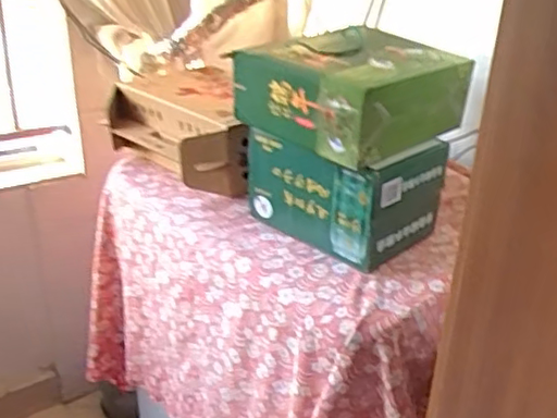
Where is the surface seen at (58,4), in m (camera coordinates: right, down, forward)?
(-0.491, -0.462, 1.616)

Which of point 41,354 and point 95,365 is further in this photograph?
point 41,354

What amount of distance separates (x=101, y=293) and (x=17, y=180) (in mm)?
471

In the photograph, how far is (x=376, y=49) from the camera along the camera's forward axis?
1.05 meters

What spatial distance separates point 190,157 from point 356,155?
0.38m

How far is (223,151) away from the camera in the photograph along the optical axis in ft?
3.92

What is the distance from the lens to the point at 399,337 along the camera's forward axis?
0.92 meters

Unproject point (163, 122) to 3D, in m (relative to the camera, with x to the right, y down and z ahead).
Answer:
(-0.215, -0.164, 1.314)

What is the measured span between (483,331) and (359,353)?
20.3cm

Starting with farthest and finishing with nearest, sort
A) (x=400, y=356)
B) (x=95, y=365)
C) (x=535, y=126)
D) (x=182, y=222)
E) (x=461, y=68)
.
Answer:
(x=95, y=365)
(x=182, y=222)
(x=461, y=68)
(x=400, y=356)
(x=535, y=126)

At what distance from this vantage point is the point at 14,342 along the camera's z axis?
1.73 m

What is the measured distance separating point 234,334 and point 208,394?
7.23 inches

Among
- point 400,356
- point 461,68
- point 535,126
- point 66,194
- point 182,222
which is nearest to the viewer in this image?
point 535,126

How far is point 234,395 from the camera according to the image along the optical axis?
115.1cm

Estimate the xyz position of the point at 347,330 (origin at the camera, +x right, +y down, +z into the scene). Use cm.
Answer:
(10.0, 17.5, 92.3)

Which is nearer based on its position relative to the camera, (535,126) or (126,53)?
(535,126)

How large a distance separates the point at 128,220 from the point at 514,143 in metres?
0.83

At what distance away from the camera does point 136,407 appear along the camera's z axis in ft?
6.35

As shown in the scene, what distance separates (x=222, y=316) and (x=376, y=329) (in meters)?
0.32

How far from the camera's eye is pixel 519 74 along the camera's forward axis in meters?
0.69

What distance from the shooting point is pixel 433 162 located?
1.03 meters

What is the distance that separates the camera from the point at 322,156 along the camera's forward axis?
0.98m

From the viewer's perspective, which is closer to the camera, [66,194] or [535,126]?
[535,126]
